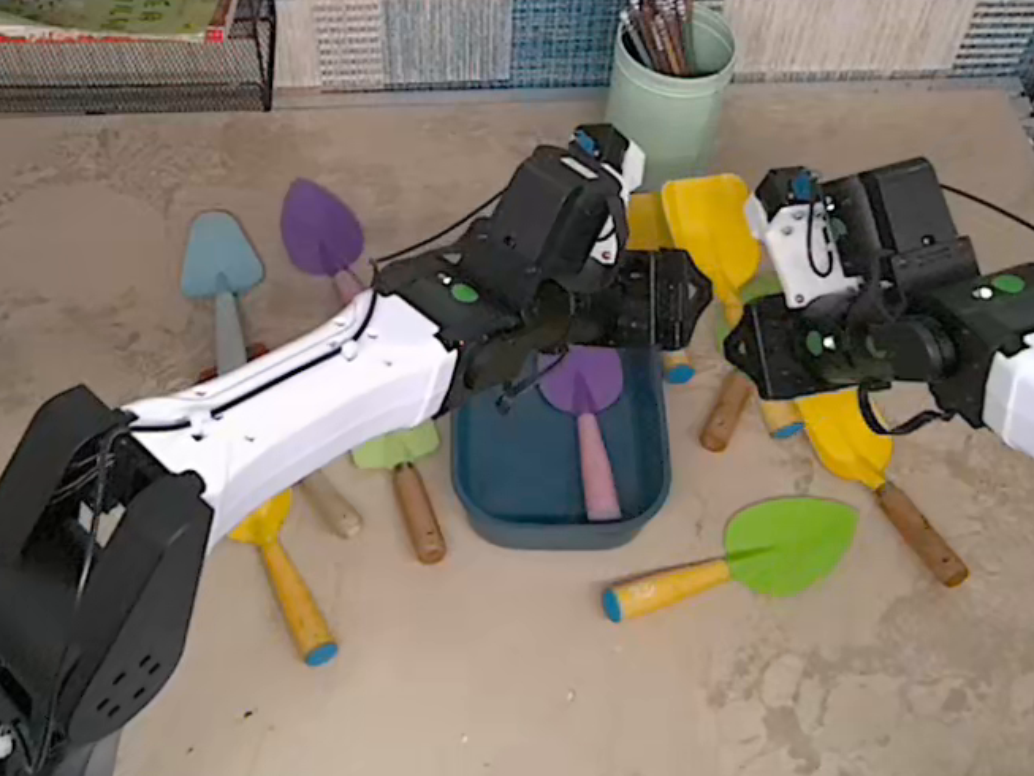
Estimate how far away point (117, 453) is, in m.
0.52
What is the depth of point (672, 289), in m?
0.78
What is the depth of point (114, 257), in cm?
111.8
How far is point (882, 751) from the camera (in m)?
0.83
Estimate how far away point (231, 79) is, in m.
1.10
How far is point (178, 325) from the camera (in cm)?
105.7
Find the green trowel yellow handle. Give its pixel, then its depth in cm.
(775, 545), 93.0 cm
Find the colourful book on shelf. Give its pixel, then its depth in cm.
(201, 16), 102.3 cm
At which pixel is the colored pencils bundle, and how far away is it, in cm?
(661, 15), 105.2 cm
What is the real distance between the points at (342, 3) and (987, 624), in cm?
77.5
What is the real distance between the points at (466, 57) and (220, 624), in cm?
61.7
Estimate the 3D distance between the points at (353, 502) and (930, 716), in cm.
44.3
